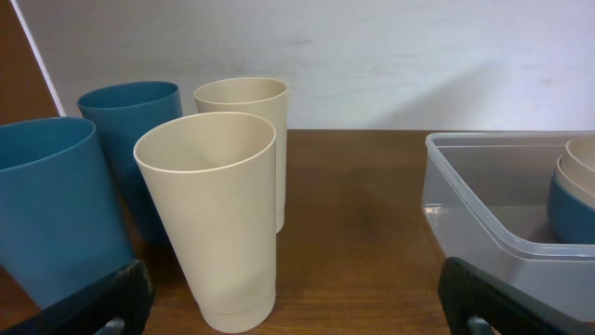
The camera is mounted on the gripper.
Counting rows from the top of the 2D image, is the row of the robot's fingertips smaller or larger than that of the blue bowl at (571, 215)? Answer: larger
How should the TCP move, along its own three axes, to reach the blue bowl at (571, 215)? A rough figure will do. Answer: right 11 inches, down 4 inches and forward 7 inches
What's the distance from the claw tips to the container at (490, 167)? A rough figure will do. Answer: 14 inches
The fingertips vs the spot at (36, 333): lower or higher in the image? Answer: higher
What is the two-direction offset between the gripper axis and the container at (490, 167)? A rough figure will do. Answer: right 9 inches and down 4 inches
